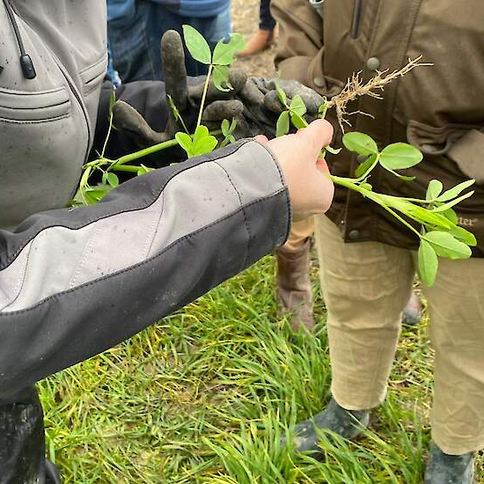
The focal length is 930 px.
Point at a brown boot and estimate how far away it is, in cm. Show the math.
Location: (295, 286)
Edge pixels: (291, 251), (299, 329)
Size in pixels = sqrt((299 - 291)^2 + (329 - 251)^2) = 78 px
Real size ≈ 18.3 cm
Depth = focal length * real size / size in pixels = 930 * 18.3 / 78 = 218.2 cm
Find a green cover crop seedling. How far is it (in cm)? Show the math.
Location: (390, 159)
Edge pixels: (112, 99), (471, 194)
Size in pixels = sqrt((471 - 112)^2 + (194 - 99)^2) = 371 px
Real size ≈ 51.0 cm
Depth = focal length * real size / size in pixels = 930 * 51.0 / 371 = 127.8 cm
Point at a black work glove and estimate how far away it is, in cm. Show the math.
Location: (181, 99)
Edge pixels: (116, 127), (243, 74)
Size in pixels = sqrt((243 - 116)^2 + (127 - 74)^2) = 138 px
Real size ≈ 19.4 cm
Depth = focal length * real size / size in pixels = 930 * 19.4 / 138 = 130.7 cm
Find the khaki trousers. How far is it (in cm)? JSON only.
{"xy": [452, 332], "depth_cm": 155.2}
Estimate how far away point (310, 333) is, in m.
2.105
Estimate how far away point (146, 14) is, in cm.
231.6
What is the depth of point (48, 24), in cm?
117.5
